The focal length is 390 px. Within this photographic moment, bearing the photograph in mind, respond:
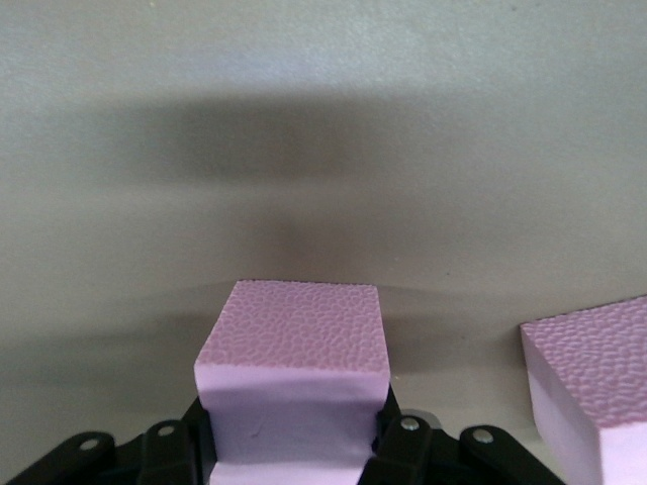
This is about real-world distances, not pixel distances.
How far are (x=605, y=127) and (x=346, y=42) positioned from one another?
0.325ft

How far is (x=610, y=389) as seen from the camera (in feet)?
0.428

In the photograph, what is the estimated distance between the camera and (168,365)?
0.187 meters

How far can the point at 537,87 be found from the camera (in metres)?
0.138

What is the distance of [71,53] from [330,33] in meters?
0.093

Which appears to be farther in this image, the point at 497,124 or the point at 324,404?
the point at 497,124

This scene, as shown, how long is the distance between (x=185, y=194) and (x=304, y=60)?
69 millimetres

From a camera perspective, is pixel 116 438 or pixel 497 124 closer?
pixel 497 124

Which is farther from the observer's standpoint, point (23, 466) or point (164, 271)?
point (23, 466)

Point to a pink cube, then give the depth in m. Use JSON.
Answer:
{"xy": [293, 389], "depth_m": 0.120}

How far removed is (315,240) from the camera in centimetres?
16.2

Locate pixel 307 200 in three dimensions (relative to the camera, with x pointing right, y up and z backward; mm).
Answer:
(-7, 17, -156)

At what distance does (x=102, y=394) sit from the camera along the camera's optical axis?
0.195m

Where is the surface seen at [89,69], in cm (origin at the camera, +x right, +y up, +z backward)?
(-8.6, 6.4, -14.1)

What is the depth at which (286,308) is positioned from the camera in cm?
14.9

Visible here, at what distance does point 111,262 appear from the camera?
0.169 meters

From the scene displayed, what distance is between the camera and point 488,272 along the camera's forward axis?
16.4 cm

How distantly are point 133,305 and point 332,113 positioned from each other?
121 millimetres
